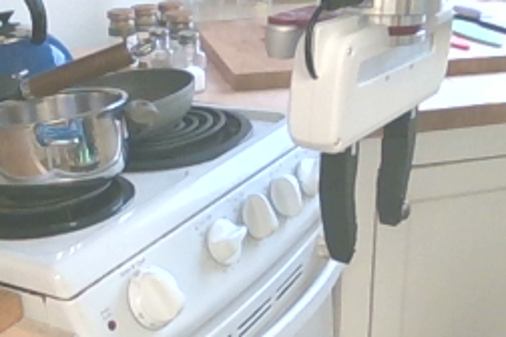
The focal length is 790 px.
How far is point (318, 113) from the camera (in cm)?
49.9
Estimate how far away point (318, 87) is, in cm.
49.6
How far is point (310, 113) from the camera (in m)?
0.502
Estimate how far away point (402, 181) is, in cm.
63.6
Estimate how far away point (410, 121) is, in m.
0.624
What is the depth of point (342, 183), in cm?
55.4
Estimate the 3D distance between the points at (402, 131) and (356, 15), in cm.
13.1
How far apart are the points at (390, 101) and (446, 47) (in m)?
0.101
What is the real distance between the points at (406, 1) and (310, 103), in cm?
9.5
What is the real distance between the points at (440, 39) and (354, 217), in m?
0.165
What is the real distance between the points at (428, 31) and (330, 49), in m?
0.152
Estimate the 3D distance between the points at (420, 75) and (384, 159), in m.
0.075
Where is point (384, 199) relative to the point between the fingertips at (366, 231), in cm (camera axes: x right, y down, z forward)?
2.0, -2.5, 2.7
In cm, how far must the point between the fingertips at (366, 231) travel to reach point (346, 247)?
5.0
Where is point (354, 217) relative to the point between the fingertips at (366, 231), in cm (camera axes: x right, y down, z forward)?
-1.9, -1.3, -5.2
